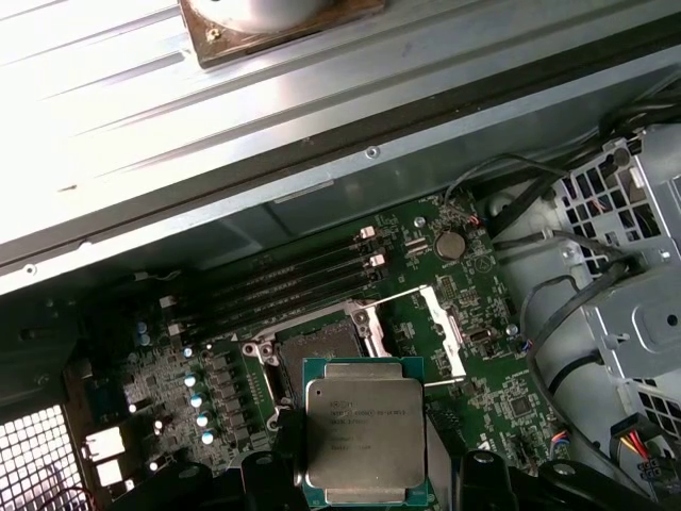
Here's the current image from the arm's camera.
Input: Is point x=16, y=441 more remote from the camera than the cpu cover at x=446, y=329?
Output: No
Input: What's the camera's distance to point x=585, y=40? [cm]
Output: About 32.2 centimetres
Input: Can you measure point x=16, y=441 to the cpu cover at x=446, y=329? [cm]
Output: About 26.6 centimetres
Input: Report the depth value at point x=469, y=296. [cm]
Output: About 30.2 centimetres
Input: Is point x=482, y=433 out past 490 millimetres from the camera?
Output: No
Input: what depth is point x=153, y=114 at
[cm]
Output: About 32.9 centimetres
